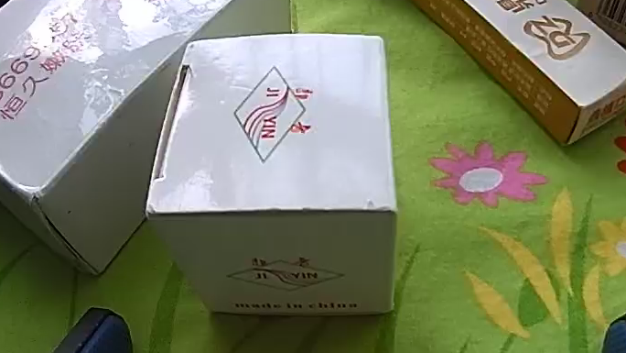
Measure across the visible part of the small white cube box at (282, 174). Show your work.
Physical span ≈ 3.9 cm
Edge pixels: (153, 174), (393, 174)
Span in the image = 393 − 153 = 240 px
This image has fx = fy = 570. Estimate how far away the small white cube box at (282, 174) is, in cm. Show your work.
Depth = focal length × physical span ÷ span in the image = 570 × 3.9 ÷ 240 = 9.3 cm
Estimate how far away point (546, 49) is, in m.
0.14
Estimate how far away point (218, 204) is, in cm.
8.4
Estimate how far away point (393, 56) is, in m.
0.16
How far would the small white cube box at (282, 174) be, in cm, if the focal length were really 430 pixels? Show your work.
Depth = focal length × physical span ÷ span in the image = 430 × 3.9 ÷ 240 = 7.0 cm
